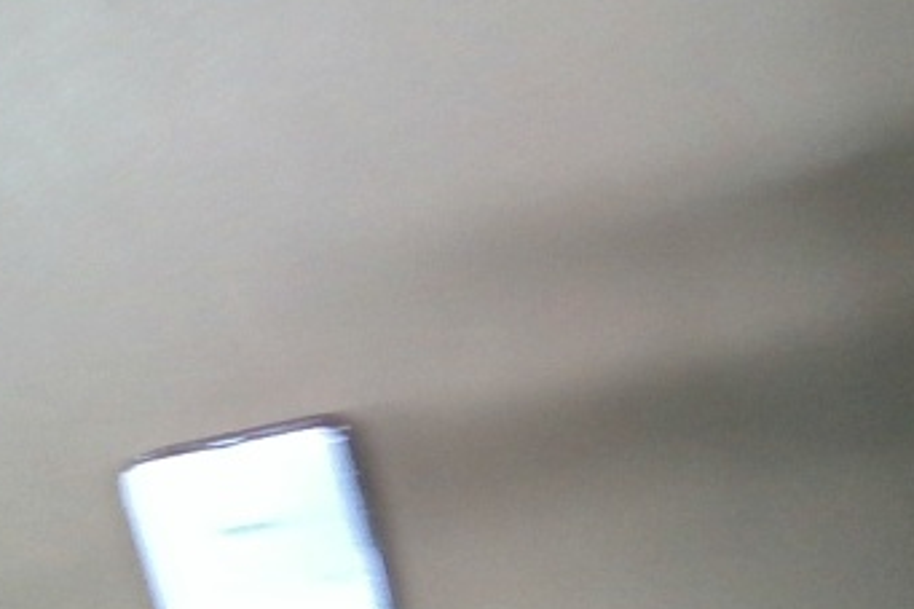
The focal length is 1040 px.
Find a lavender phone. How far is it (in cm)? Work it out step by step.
Position in the image: (261, 559)
Endpoints: (148, 589), (376, 529)
Apparent span = sqrt((376 - 148)**2 + (589 - 529)**2) = 236 px
Physical span ~ 8.4 cm
Distance from the camera = focal length * physical span / apparent span = 1040 * 8.4 / 236 = 37.0 cm
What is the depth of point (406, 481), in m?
0.357
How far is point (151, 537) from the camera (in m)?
0.361
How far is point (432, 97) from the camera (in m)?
0.335
